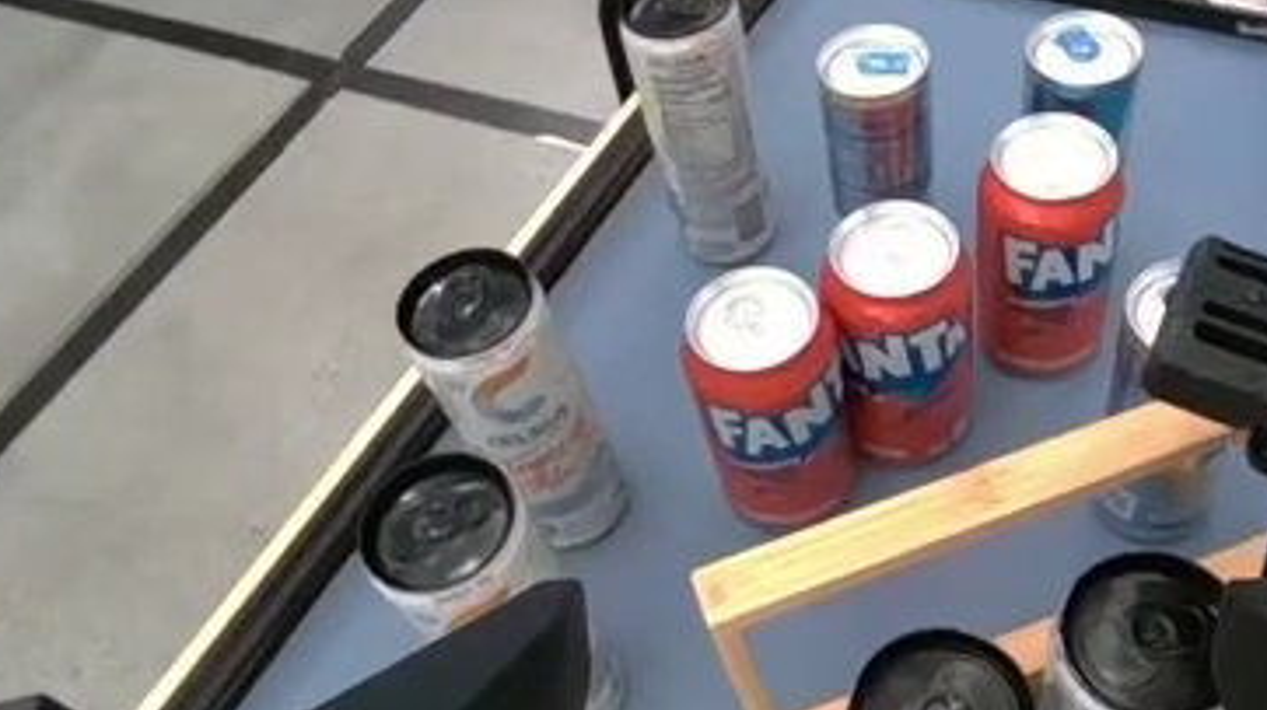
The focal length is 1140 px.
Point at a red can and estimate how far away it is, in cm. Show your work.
Position in the image: (897, 323)
Edges: (843, 334), (972, 329)
Size in the image = sqrt((972 - 843)^2 + (334 - 329)^2) = 129 px
Physical size ≈ 5.7 cm
Depth = focal length * physical size / size in the image = 1140 * 5.7 / 129 = 50.4 cm
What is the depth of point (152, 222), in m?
1.85
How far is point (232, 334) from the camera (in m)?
1.68
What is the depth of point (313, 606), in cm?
53.1
